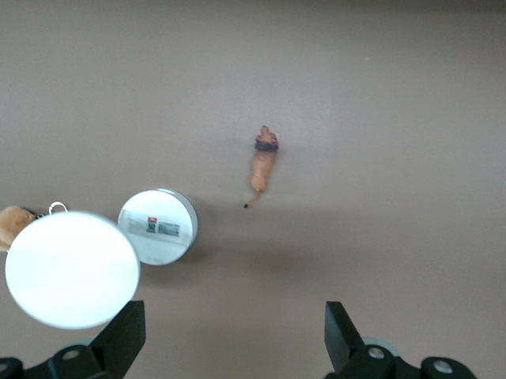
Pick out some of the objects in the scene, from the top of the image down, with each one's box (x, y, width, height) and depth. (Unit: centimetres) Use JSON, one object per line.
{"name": "brown toy animal", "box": [244, 126, 34, 82], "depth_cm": 43.2}
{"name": "white round lid", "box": [118, 189, 80, 76], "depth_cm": 47.8}
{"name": "brown toy animal", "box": [0, 206, 36, 45], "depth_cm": 47.9}
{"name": "white round lid", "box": [6, 211, 134, 118], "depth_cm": 29.1}

